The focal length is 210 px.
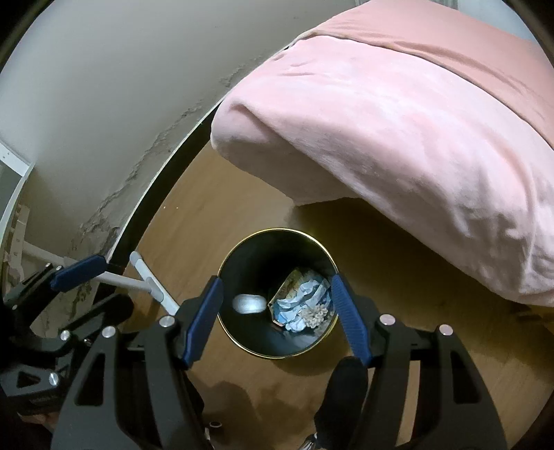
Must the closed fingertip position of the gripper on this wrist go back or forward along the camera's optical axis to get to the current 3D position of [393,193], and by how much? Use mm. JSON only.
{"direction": "forward", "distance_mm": 84}

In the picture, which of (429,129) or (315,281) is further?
(315,281)

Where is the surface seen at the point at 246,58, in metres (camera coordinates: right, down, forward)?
(-0.172, -0.924, 0.886)

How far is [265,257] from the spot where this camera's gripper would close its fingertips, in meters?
0.367

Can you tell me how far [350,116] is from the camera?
0.204 metres

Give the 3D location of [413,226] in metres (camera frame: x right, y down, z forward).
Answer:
(0.173, -0.001, 0.231)

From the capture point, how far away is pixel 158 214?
884 millimetres

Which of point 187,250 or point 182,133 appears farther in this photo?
point 182,133

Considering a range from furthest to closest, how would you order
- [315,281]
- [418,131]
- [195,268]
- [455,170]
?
1. [195,268]
2. [315,281]
3. [418,131]
4. [455,170]

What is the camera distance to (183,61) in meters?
0.647

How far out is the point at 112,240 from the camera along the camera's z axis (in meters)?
0.754

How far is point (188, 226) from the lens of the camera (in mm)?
800

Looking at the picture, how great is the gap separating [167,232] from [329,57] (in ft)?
2.789

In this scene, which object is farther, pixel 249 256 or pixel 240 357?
pixel 240 357

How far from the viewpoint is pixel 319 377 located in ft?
1.591

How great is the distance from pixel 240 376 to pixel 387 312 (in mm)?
480

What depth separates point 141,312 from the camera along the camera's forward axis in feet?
2.385

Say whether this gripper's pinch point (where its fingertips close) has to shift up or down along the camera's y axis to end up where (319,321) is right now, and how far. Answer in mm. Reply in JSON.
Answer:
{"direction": "down", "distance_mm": 201}

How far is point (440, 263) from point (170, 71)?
120.9 centimetres

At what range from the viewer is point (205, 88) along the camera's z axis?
816mm

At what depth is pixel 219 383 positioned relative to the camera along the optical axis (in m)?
0.546

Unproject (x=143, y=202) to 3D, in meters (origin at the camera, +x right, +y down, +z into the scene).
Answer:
(-0.610, -0.113, 0.828)

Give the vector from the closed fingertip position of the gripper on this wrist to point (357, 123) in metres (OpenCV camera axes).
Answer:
(0.086, -0.149, 0.070)

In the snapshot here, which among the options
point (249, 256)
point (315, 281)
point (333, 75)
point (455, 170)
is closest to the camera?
point (455, 170)

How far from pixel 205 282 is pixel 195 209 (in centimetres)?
30.6

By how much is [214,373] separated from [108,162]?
2.871 feet

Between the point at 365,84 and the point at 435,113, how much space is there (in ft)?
0.355
